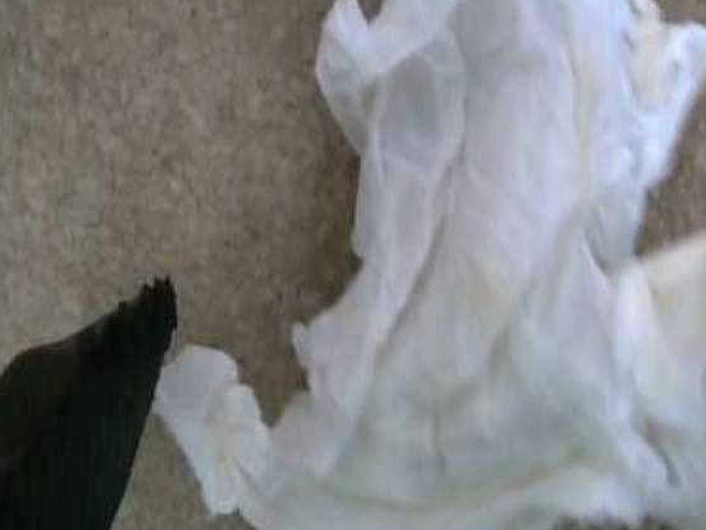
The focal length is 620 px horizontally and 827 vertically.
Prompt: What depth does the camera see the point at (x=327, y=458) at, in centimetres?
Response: Roughly 10.6 centimeters from the viewpoint.

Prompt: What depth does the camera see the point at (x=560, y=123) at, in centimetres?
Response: Roughly 10.4 centimeters from the viewpoint.

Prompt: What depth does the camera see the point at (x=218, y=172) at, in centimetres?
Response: Roughly 12.9 centimeters from the viewpoint.

